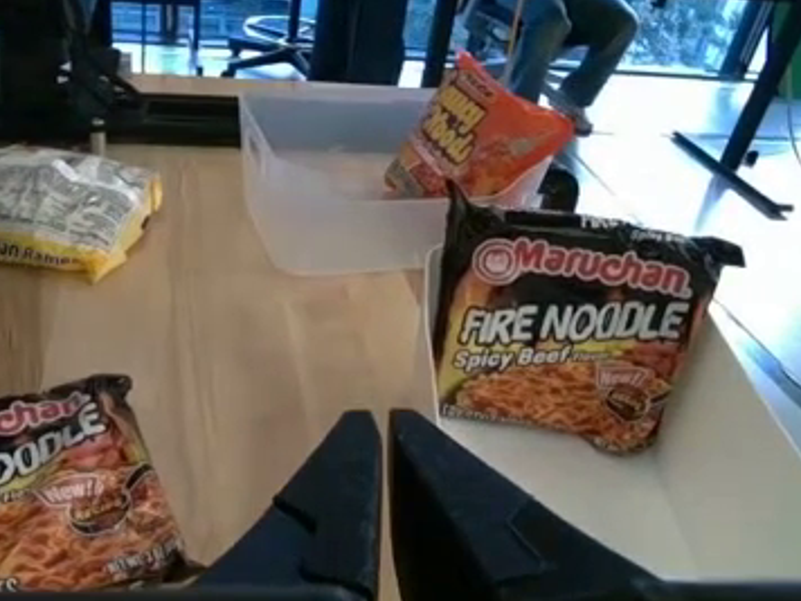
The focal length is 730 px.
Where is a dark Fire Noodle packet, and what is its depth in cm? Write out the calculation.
Pixel: (577, 336)
Opposite edges: (438, 305), (686, 350)
Size in the image = √((686 − 438)² + (350 − 305)²) = 252 px
Real size ≈ 11.8 cm
Distance = focal length × real size / size in the image = 730 × 11.8 / 252 = 34.2 cm
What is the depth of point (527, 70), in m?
3.16
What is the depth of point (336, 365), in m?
0.42
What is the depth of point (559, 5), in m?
2.99
